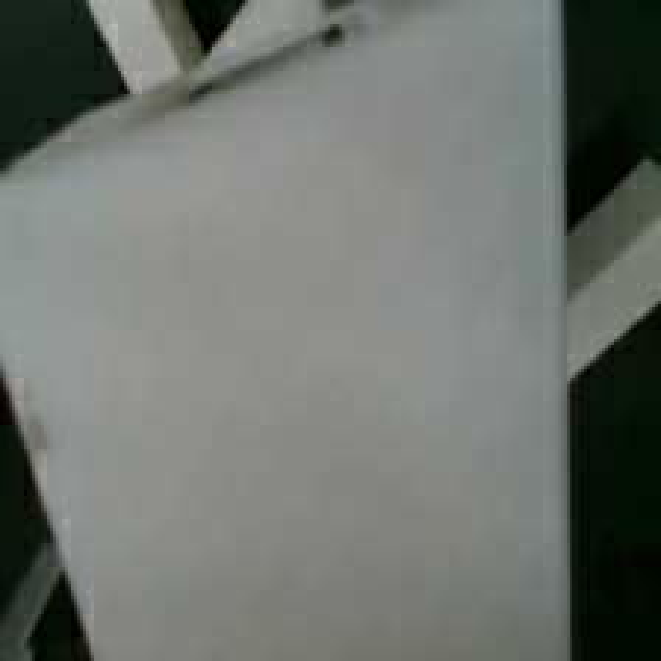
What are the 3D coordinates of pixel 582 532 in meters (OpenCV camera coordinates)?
(0.137, 0.065, 0.260)

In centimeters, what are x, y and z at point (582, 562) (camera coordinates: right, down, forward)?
(14.0, 7.5, 26.4)

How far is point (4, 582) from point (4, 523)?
0.091 ft

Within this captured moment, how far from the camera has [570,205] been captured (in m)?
0.216

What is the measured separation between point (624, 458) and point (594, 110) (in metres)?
0.109

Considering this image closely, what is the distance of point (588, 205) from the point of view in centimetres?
21.6

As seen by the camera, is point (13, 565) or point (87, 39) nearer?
point (87, 39)

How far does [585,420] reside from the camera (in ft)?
0.796

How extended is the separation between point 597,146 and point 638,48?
2.7 centimetres

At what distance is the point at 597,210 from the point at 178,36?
0.187 m

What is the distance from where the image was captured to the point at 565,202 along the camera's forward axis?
21.6 cm

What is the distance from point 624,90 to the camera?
0.667 feet

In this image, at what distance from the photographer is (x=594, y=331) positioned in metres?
0.199

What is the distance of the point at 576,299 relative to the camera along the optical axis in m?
0.196

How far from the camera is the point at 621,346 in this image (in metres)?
0.233

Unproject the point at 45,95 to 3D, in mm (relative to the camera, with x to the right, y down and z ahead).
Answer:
(-130, -58, 210)

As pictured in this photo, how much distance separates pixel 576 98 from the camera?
0.205 meters

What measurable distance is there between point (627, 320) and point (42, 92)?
0.857 ft

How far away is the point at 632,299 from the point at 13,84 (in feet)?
0.902
